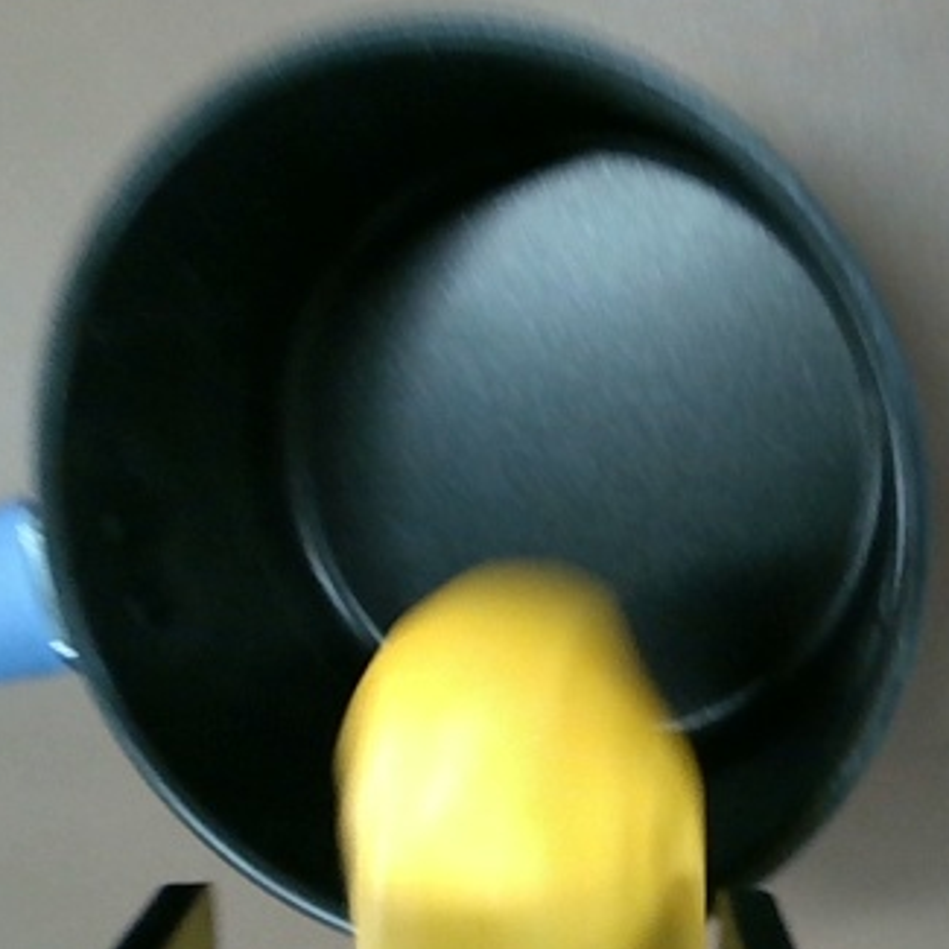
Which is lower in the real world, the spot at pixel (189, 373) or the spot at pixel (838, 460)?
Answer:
The spot at pixel (838, 460).
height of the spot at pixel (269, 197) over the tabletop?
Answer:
5.3cm.
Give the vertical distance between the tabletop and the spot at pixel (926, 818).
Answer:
0.0cm.
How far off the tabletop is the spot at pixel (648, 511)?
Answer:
1.9cm.
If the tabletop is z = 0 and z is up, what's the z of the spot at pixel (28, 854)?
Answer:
0.0cm.
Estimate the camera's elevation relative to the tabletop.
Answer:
26.4cm.
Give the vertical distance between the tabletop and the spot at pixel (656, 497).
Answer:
1.9cm.
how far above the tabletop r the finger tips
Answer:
12.7cm.
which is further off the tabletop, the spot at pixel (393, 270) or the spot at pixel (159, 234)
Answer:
The spot at pixel (159, 234).
